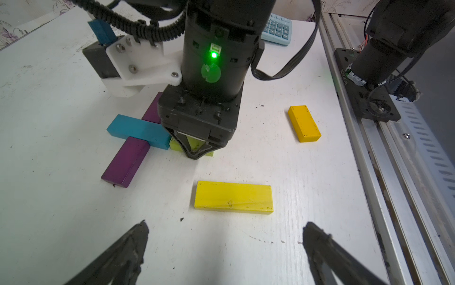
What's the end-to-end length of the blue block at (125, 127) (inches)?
3.6
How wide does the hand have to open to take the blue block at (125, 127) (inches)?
1.1
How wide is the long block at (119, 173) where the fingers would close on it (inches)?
1.3
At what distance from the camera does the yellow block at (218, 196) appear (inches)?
7.3
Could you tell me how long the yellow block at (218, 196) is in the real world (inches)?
3.5
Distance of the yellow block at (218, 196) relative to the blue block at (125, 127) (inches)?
6.4
